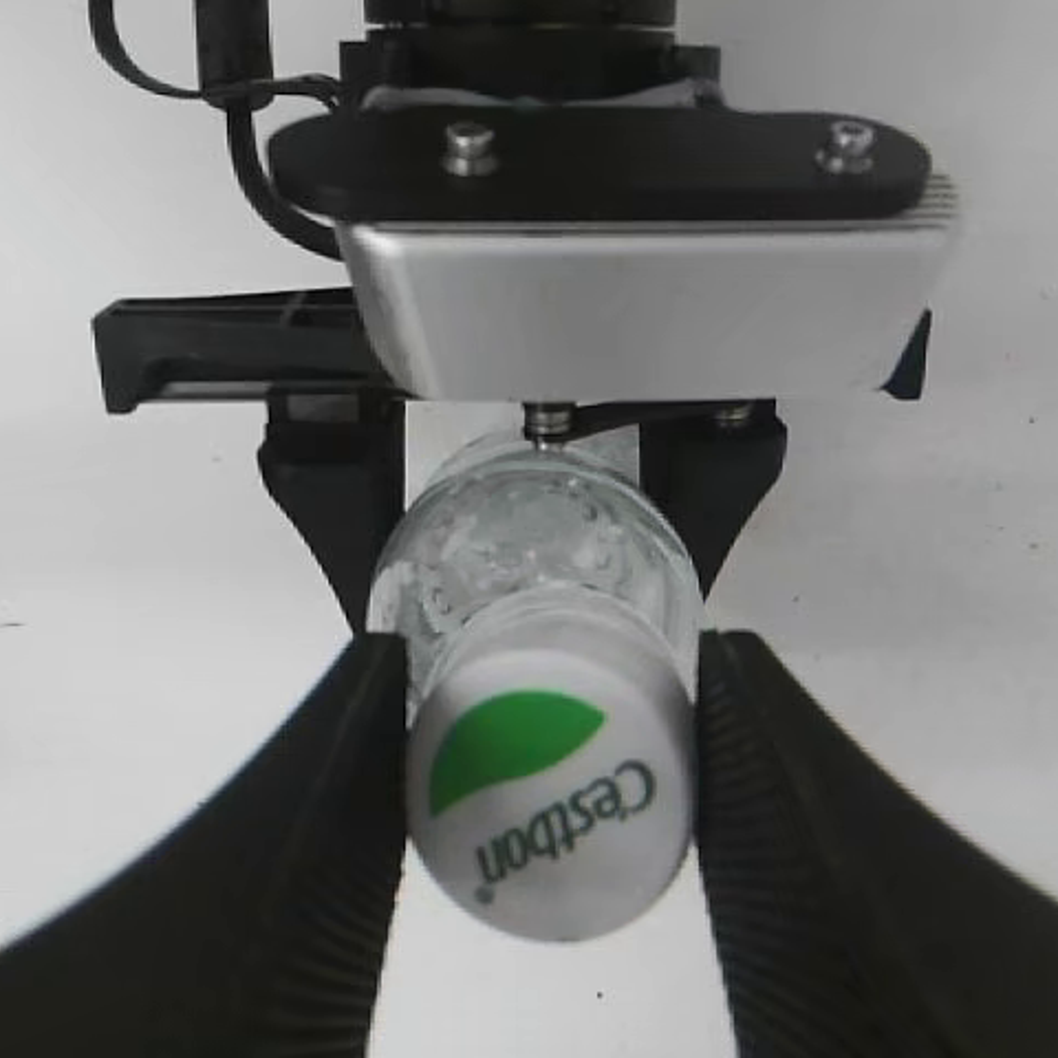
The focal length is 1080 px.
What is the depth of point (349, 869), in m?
0.090
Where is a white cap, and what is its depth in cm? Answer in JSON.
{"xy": [549, 761], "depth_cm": 11.3}
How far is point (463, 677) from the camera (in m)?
0.114
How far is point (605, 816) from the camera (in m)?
0.113
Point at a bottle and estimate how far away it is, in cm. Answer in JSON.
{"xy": [534, 699], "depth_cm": 11.3}
